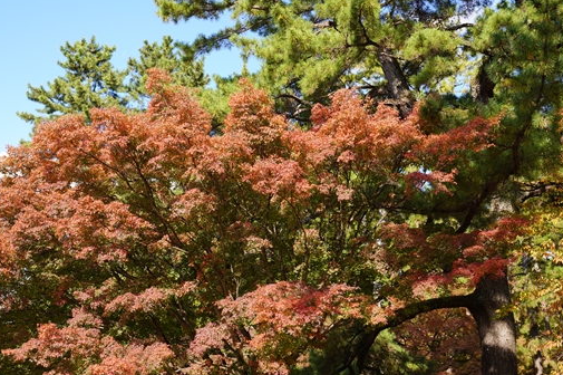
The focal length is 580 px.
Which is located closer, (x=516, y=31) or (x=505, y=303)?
(x=516, y=31)

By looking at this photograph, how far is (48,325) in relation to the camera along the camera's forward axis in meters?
10.3

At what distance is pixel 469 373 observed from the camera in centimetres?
2034

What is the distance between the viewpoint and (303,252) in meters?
12.3

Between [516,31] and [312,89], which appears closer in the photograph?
[516,31]

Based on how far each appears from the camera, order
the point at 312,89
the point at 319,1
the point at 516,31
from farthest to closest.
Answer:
the point at 319,1
the point at 312,89
the point at 516,31

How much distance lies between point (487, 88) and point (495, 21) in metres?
2.82

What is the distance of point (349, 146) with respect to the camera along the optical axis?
399 inches

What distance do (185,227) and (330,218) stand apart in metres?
2.90

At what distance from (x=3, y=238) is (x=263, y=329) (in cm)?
566

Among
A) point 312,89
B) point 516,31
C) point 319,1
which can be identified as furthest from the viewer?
point 319,1

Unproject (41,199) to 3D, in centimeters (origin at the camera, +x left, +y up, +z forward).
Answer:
(505, -25, 1203)

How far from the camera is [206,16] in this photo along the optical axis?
1530cm

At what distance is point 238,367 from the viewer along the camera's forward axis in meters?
12.4

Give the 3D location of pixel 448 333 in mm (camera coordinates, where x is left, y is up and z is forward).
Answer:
(-6295, -5490, 21948)

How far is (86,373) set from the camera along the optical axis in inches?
400

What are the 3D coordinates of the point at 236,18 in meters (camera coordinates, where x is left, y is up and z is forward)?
(1.14, 4.27, 14.74)

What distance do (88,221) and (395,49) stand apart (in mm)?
7309

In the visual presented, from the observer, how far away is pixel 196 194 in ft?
33.4

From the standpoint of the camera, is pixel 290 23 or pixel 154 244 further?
pixel 290 23

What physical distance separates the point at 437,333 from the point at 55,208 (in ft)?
48.0

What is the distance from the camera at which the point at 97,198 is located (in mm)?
11629

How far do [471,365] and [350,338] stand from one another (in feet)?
29.2
